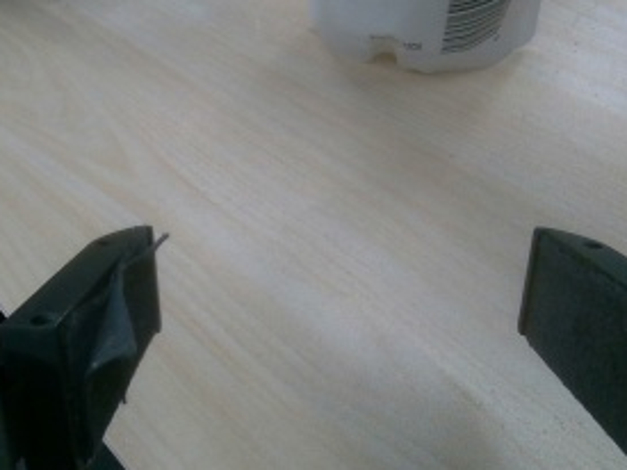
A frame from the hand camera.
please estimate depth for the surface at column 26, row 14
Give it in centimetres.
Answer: 24.6 cm
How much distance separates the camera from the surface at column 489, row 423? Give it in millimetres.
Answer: 122 mm
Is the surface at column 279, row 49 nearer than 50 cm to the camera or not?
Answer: Yes
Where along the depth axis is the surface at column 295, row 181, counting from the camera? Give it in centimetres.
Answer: 16.9 cm
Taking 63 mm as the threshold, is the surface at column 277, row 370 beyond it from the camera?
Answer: Yes
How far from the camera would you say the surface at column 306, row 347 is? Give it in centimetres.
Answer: 13.7 cm
